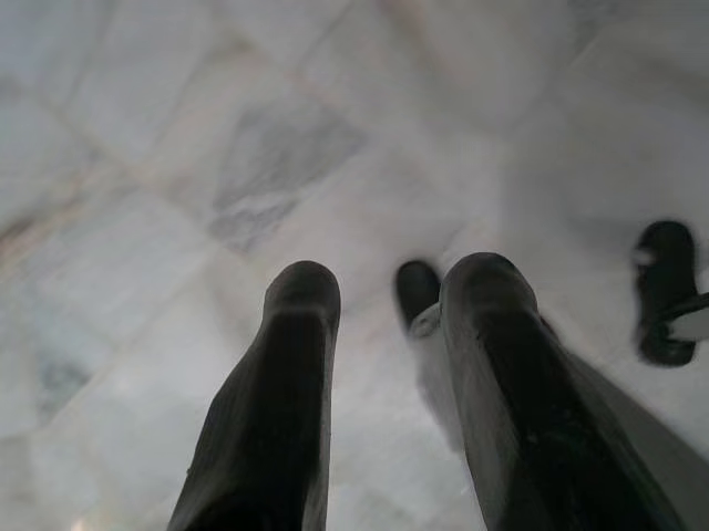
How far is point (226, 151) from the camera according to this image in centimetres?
62.8

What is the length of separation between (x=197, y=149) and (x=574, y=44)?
1.702 ft

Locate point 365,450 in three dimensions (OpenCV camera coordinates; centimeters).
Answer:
(1.0, 26.3, 64.9)

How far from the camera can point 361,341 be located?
636mm

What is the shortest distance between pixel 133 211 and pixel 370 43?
0.405 metres

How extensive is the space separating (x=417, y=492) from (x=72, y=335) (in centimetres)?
56.1

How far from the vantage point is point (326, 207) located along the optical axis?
0.622 meters

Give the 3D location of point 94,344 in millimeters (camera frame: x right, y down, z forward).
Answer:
(-396, 116, 678)

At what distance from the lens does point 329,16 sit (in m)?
0.596

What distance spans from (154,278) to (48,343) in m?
0.205

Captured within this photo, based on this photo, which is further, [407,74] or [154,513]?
[154,513]

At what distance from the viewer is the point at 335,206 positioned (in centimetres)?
62.1

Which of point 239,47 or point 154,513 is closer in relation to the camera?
point 239,47

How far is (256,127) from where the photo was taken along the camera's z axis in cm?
62.0

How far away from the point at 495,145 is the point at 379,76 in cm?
17.8

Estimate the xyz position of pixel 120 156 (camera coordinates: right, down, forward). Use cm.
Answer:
(-33.9, -15.8, 64.3)

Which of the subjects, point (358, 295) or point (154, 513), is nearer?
point (358, 295)

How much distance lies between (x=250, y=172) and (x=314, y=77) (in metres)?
0.153

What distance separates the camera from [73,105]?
0.645 meters

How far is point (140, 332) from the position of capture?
668 millimetres

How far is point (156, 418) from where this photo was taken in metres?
0.682
